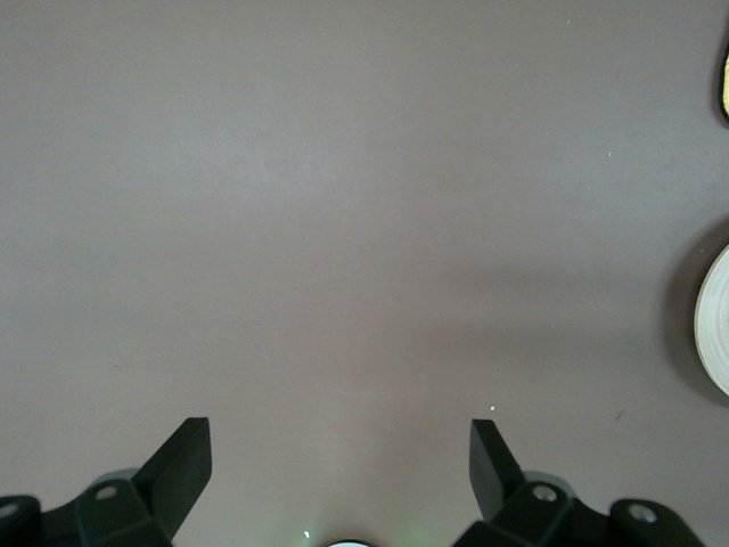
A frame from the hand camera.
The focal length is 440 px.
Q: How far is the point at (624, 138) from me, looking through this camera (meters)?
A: 0.590 m
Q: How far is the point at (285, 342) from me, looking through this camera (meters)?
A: 0.660 m
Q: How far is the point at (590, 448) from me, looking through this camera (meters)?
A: 0.661 m
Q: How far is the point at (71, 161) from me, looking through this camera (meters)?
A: 0.634 m
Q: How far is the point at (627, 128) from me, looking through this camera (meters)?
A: 0.588 m
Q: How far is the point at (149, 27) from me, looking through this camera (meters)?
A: 0.599 m
